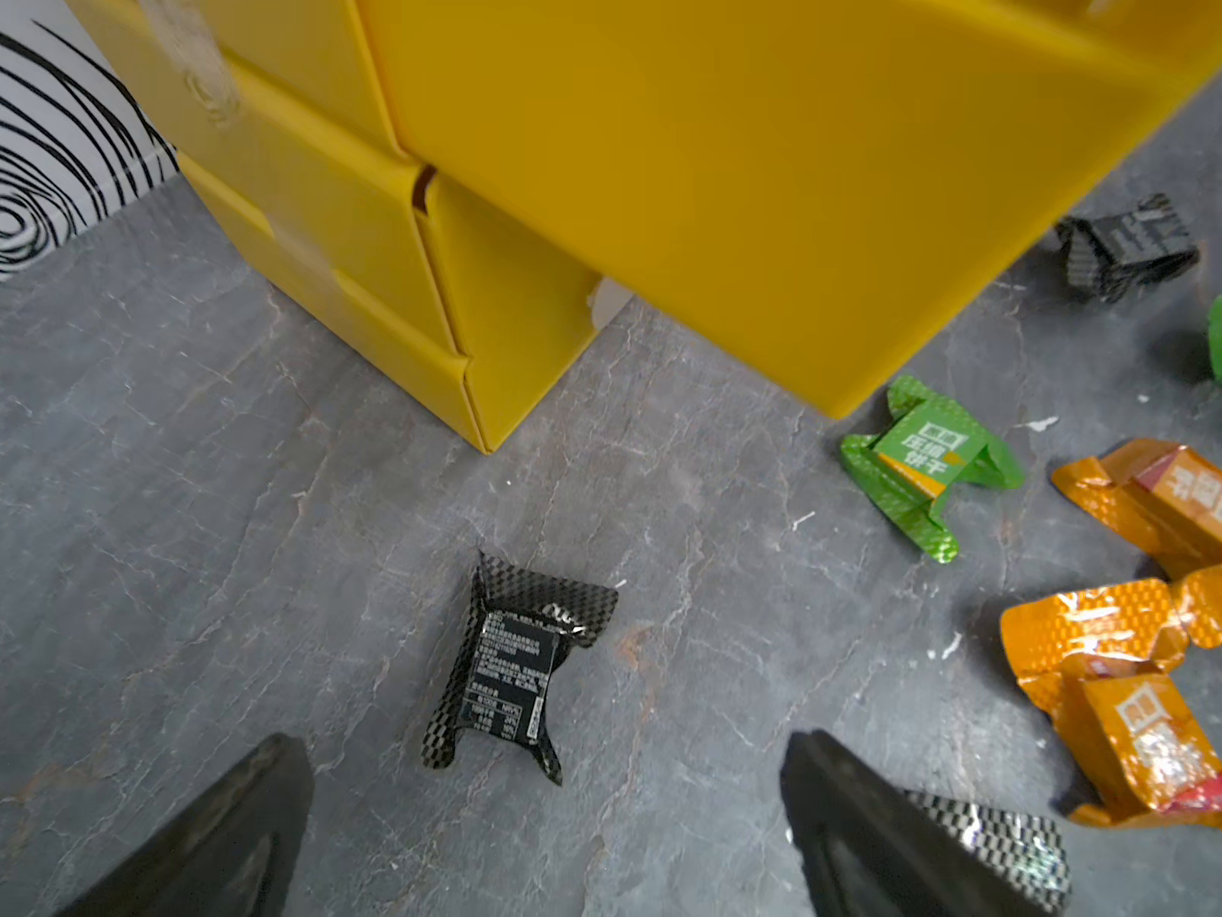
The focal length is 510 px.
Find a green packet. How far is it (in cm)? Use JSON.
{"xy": [938, 450], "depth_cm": 23.2}
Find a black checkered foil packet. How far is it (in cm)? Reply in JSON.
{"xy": [1014, 842], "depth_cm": 17.9}
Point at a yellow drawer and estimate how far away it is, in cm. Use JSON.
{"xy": [805, 166], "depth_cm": 6.6}
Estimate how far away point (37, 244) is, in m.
0.35
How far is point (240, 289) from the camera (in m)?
0.32
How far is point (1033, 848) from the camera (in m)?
0.18
